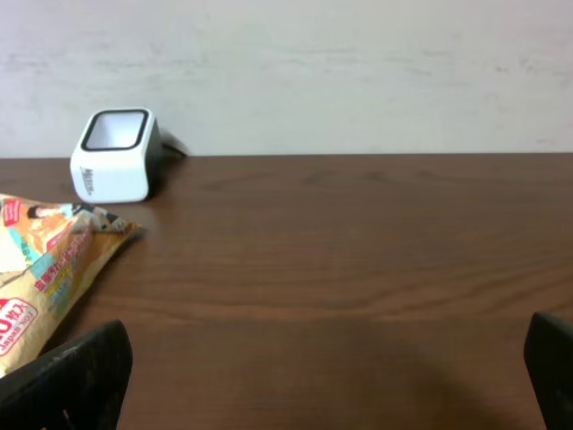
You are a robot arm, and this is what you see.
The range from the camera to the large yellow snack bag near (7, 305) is 26.4 centimeters.
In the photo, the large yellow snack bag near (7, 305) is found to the left of the gripper.
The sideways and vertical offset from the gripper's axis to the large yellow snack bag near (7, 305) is 21.7 centimeters left and 9.6 centimeters down.
